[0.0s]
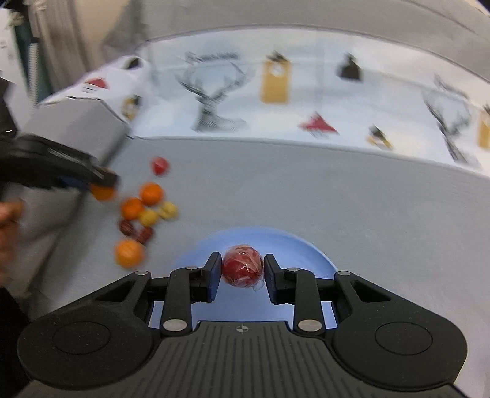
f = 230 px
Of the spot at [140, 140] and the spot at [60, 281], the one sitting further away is the spot at [140, 140].
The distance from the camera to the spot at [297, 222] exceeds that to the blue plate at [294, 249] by 4.4 cm.
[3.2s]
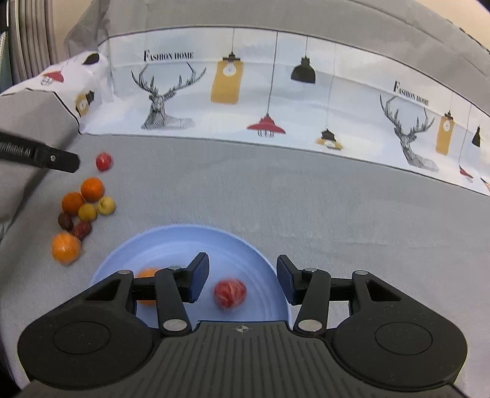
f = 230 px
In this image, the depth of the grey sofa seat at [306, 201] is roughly 33.0 cm.
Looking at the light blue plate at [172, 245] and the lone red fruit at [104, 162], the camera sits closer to the light blue plate.
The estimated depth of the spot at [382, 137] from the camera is 47.8 cm.
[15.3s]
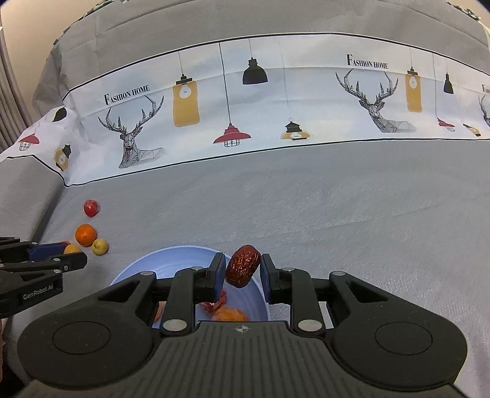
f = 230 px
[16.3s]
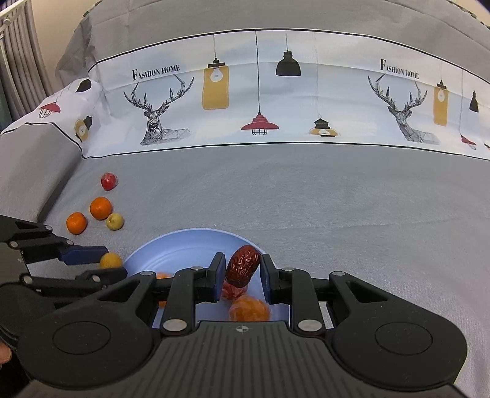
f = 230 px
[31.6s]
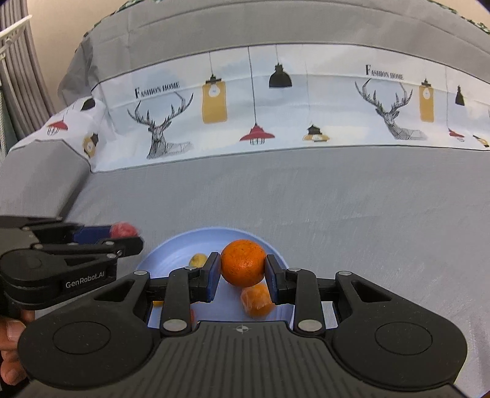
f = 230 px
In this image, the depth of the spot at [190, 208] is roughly 38.1 cm.
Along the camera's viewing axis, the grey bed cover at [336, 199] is 35.1 cm out.
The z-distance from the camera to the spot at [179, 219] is 36.6 cm.
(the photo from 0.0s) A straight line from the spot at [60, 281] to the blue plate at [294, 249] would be 35.0 cm long.
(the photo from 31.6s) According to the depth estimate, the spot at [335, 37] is 43.5 cm from the camera.
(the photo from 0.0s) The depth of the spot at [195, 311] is 23.1 cm.
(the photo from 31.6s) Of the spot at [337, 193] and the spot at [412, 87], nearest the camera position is the spot at [337, 193].
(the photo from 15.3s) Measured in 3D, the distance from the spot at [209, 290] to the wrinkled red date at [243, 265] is 4.8 cm.
